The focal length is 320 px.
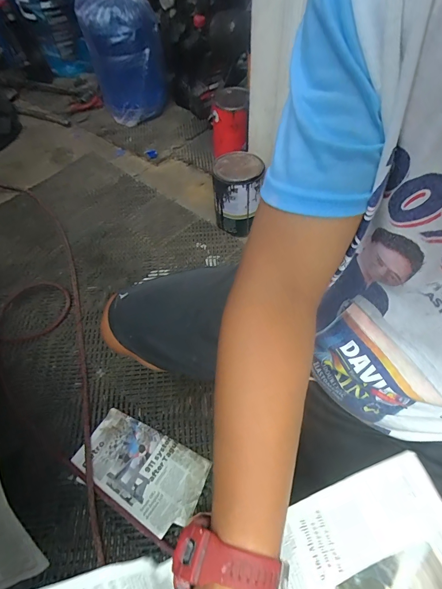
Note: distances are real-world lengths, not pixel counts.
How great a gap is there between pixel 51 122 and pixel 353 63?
171.4 cm

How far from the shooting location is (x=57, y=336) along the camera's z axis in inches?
35.69

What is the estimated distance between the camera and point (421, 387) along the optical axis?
292 millimetres

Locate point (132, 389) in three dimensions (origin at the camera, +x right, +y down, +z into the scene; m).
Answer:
(-0.224, 0.247, 0.810)

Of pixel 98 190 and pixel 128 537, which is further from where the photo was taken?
pixel 98 190

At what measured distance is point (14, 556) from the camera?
0.477 metres

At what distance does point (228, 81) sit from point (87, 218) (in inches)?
28.42

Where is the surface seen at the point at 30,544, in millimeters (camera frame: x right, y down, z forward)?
(-309, 411, 501)

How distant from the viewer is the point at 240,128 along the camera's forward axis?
1.246 m

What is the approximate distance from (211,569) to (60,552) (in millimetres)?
636

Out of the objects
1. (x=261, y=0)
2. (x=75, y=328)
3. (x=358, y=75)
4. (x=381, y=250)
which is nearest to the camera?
(x=358, y=75)

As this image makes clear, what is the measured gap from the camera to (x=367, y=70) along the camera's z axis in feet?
0.639

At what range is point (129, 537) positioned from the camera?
0.625m

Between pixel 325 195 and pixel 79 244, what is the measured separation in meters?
1.027

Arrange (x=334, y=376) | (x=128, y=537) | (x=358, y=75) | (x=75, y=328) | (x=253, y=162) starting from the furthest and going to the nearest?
1. (x=253, y=162)
2. (x=75, y=328)
3. (x=128, y=537)
4. (x=334, y=376)
5. (x=358, y=75)

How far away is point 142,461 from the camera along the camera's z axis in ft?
2.309

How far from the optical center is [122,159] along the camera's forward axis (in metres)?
1.389

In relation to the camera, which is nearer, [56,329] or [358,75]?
[358,75]

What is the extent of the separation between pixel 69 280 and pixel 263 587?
98.2 centimetres

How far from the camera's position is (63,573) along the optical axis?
590 millimetres

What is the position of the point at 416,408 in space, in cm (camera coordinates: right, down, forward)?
(20.8, 12.3, 31.8)

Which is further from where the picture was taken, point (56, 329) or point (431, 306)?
point (56, 329)

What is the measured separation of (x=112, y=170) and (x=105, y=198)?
176mm
